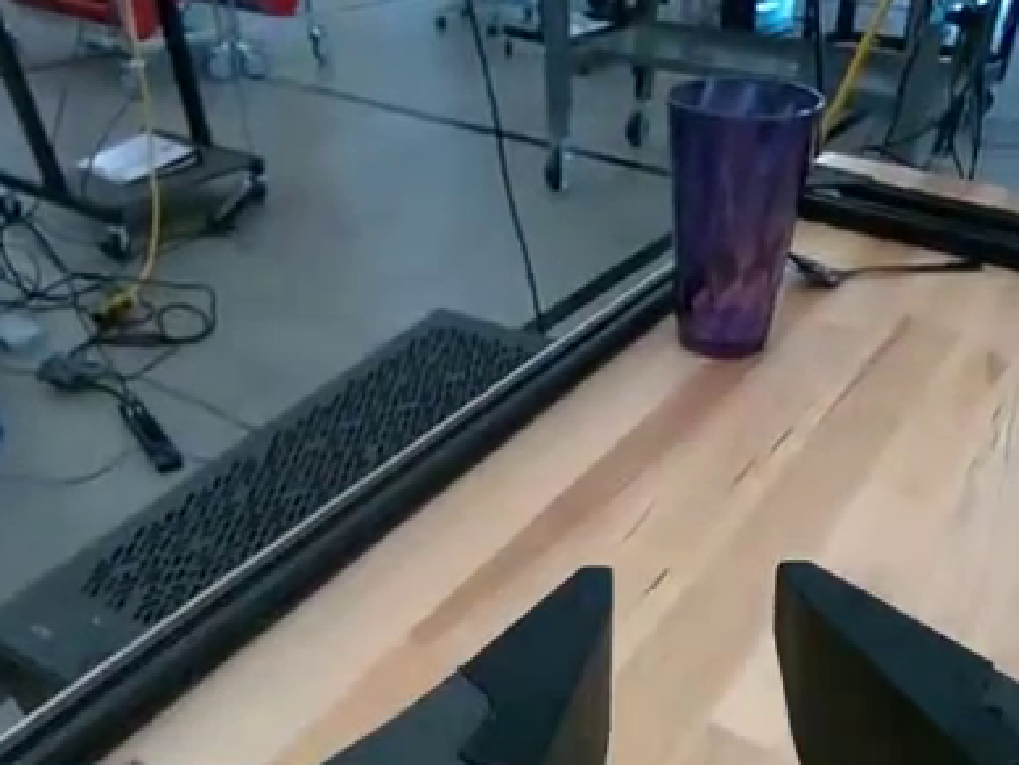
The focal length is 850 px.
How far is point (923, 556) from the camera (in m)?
0.42
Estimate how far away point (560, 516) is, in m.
0.44
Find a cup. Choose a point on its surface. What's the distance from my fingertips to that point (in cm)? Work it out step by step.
Where the fingertips would meet: pixel (701, 610), depth: about 11.0 cm
Cup: pixel (734, 214), depth: about 50.4 cm
Forward = object depth - fingertip depth = 50.4 - 11.0 = 39.4 cm
Right of the fingertips: about 5.6 cm
Down from the fingertips: about -16.5 cm
Straight-line distance = sqrt(forward^2 + right^2 + down^2) = sqrt(39.4^2 + 5.6^2 + (-16.5)^2) = 43.1 cm
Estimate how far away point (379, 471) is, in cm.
43.3
